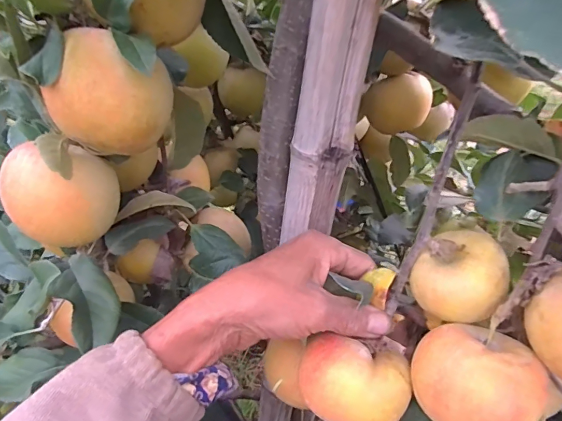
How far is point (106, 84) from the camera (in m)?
0.212
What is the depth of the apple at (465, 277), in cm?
26.0
